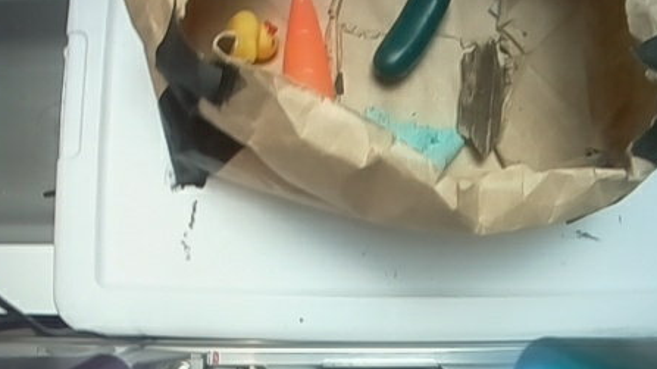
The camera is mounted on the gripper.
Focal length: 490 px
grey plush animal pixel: grey plush animal not visible
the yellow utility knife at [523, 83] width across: no yellow utility knife in view
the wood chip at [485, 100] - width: 1.1 inches
